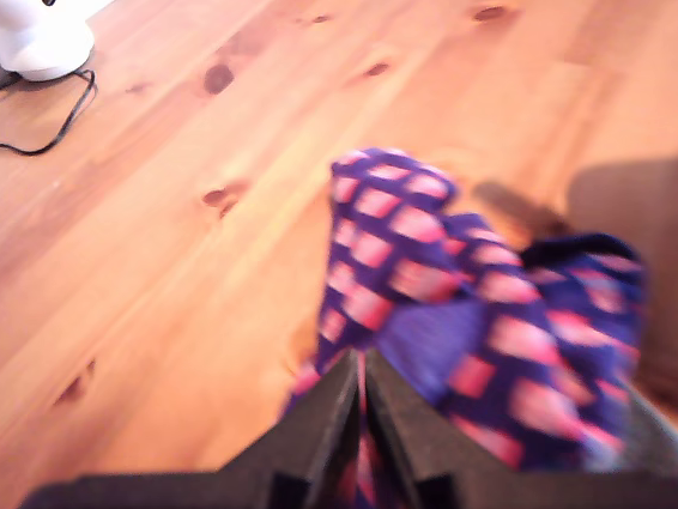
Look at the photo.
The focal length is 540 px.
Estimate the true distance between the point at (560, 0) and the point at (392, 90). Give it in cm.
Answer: 17.0 cm.
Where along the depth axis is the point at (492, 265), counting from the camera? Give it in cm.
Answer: 22.9 cm.
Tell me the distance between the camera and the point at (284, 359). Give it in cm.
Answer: 28.8 cm.
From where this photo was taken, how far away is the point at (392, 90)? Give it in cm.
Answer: 41.9 cm.
